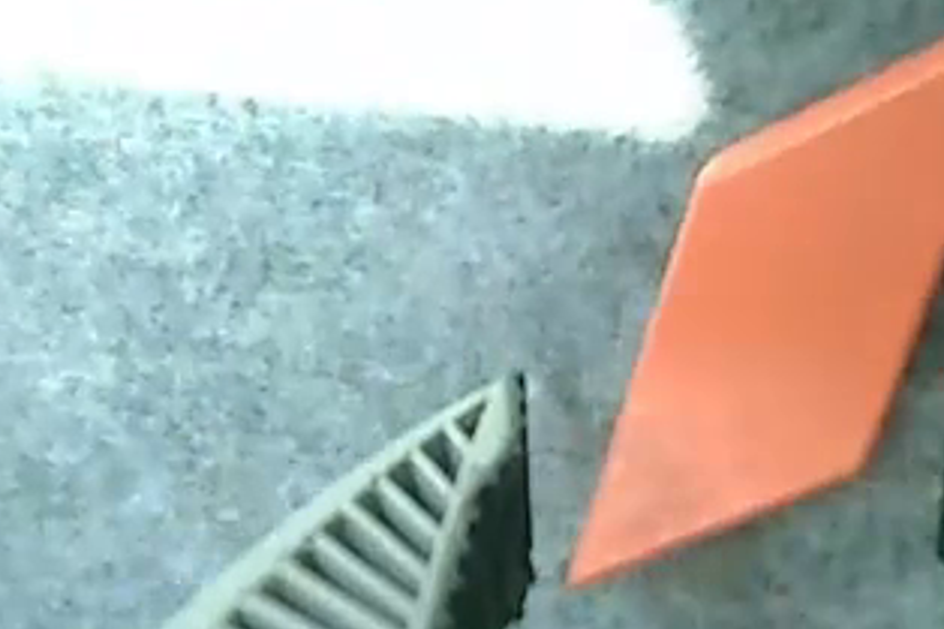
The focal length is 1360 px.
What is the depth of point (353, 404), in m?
0.134
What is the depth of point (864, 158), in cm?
11.9
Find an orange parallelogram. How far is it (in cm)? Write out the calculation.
Pixel: (825, 218)
Edges: (679, 243), (916, 336)
Apparent span = sqrt((916 - 679)^2 + (336 - 243)^2) = 255 px
Physical span ≈ 2.3 cm
Depth = focal length * physical span / apparent span = 1360 * 2.3 / 255 = 12.3 cm
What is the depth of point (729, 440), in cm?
13.0
